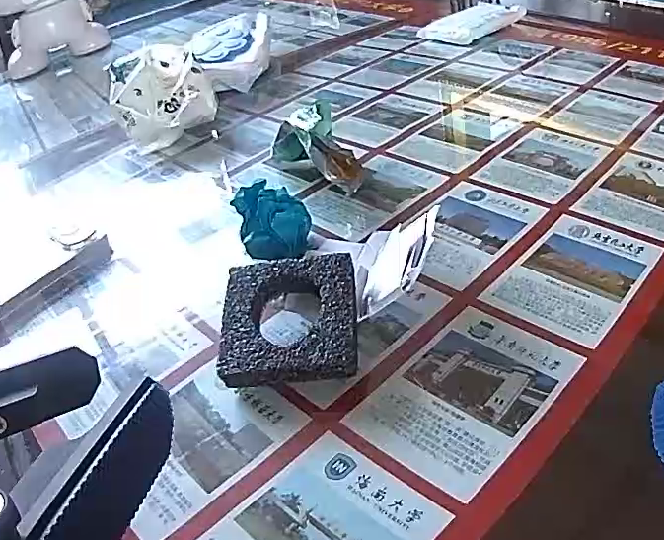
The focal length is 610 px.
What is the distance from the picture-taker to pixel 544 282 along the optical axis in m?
0.32

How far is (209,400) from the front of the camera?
0.976 feet

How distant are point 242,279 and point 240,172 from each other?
0.640ft

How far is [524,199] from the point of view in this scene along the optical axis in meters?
0.39

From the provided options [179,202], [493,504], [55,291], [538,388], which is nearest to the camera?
[493,504]

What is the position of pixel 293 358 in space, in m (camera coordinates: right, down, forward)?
(-0.018, 0.042, 0.282)

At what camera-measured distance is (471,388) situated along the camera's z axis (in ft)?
0.90

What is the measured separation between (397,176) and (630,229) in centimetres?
17.6

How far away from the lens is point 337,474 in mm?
250

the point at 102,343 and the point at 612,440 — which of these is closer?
the point at 612,440

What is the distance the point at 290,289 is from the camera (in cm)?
31.4

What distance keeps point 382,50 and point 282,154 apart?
301 mm

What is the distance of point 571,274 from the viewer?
1.051 ft

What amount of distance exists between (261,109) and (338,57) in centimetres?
16.2

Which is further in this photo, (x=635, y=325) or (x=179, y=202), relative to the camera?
(x=179, y=202)

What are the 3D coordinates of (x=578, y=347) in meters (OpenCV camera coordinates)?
(0.119, 0.040, 0.278)

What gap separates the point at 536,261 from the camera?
0.34 metres

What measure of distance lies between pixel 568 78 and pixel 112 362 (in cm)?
48.4

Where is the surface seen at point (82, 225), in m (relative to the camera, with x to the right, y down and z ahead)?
(-0.192, -0.030, 0.436)

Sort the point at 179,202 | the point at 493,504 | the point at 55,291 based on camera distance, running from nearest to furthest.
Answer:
the point at 493,504
the point at 55,291
the point at 179,202

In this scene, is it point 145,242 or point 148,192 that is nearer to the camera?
point 145,242

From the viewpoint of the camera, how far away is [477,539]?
212 mm

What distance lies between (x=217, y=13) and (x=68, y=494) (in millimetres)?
1129
